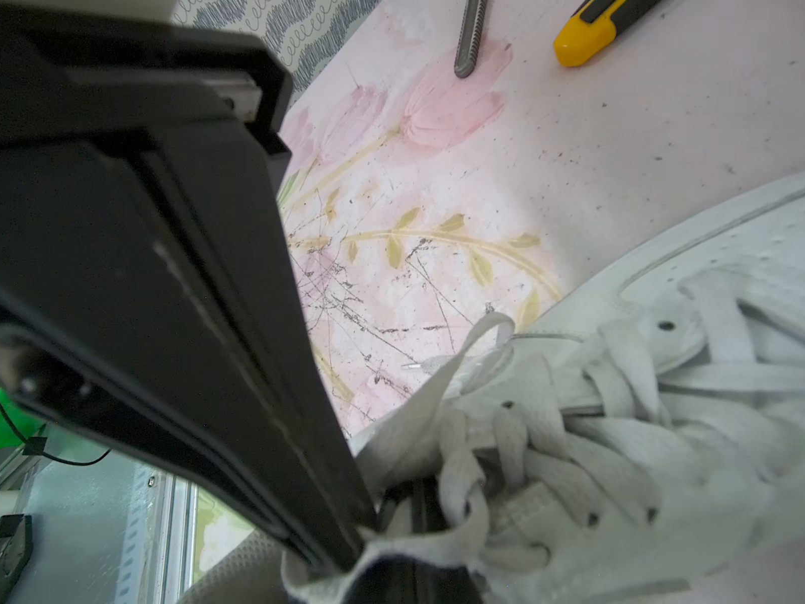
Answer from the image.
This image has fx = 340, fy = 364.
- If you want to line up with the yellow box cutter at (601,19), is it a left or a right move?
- Right
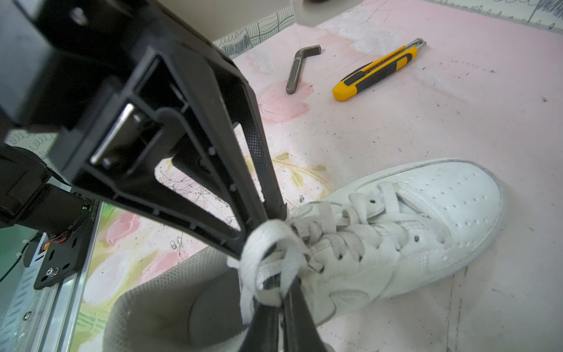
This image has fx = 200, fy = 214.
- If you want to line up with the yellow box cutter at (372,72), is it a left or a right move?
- Right
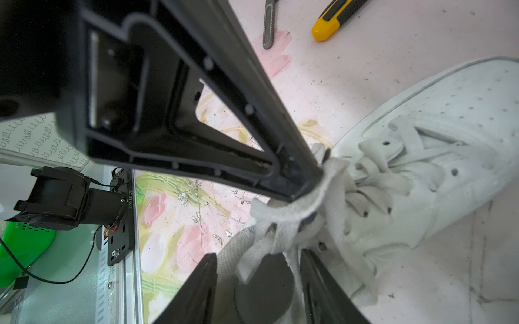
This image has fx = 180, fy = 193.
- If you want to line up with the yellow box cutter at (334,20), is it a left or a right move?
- Right
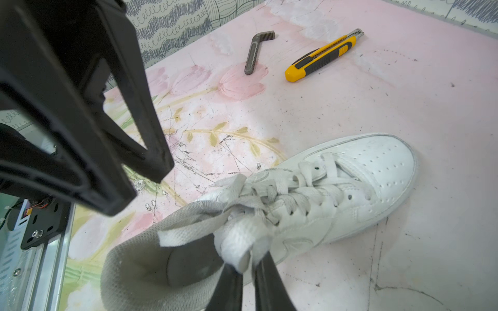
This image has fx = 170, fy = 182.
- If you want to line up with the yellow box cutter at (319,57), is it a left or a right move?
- Right
